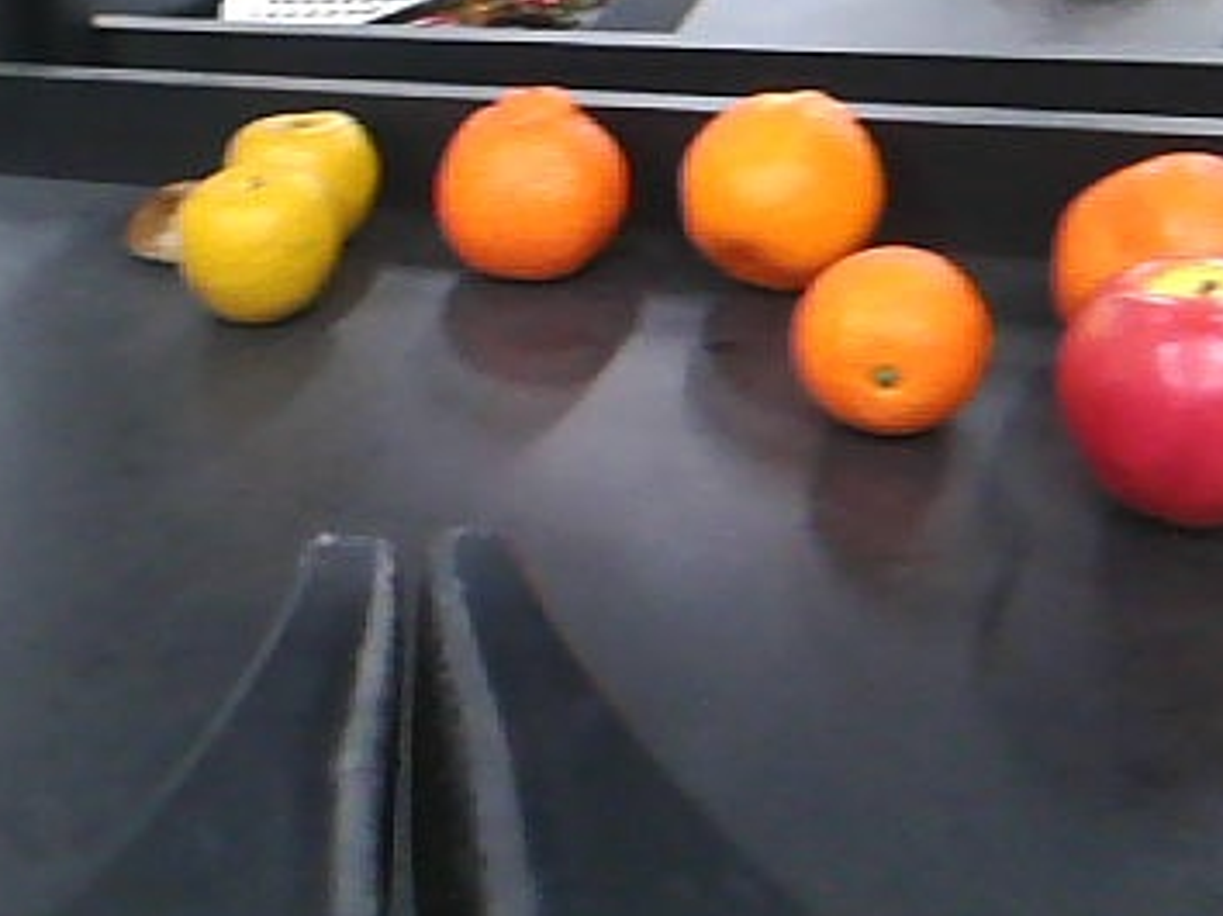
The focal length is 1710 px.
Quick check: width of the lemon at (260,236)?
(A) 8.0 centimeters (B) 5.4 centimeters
(A)
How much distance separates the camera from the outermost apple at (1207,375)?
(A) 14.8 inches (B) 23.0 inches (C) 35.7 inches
(B)
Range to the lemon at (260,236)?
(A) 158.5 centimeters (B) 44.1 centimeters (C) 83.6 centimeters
(C)
